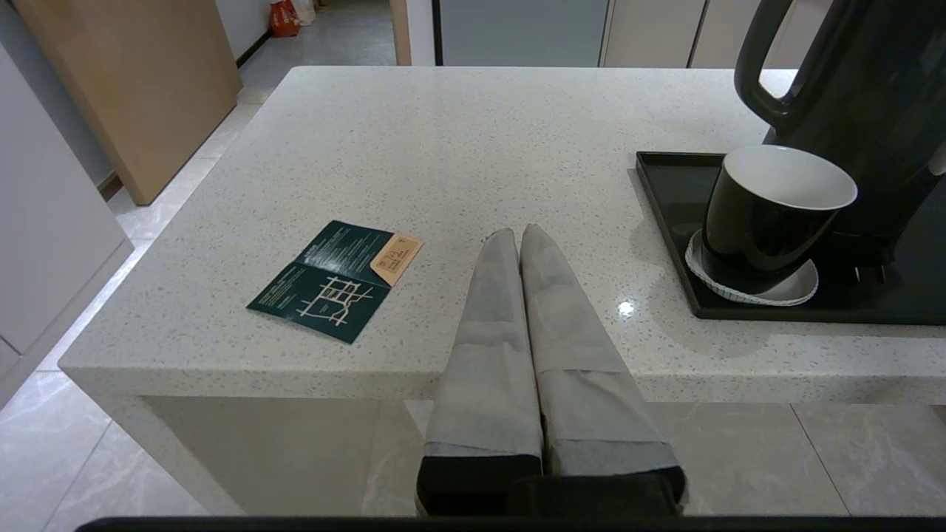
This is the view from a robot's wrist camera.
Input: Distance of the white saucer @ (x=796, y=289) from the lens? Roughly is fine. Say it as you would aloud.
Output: thirty-eight centimetres
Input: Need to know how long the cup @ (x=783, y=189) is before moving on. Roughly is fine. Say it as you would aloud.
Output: twelve centimetres
